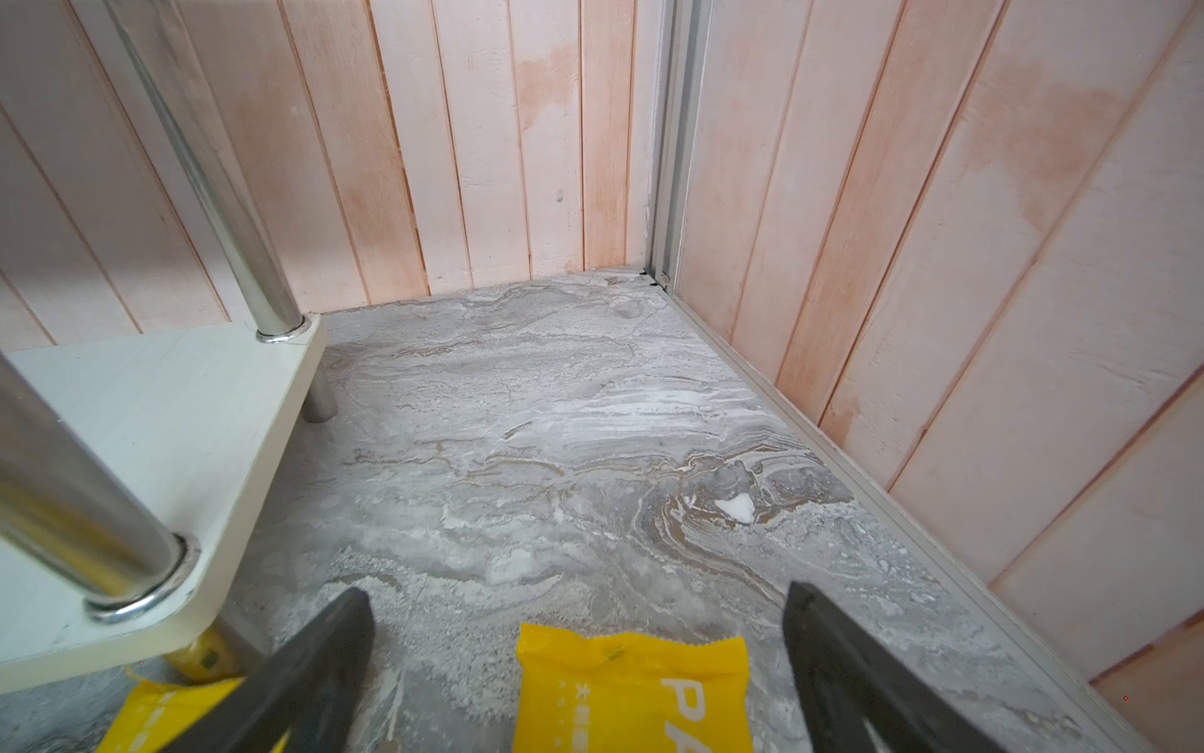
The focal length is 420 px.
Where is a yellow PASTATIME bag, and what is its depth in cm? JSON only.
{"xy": [629, 691], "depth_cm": 15.8}
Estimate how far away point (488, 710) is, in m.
0.171
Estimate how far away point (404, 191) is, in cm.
42.7
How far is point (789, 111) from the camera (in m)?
0.328
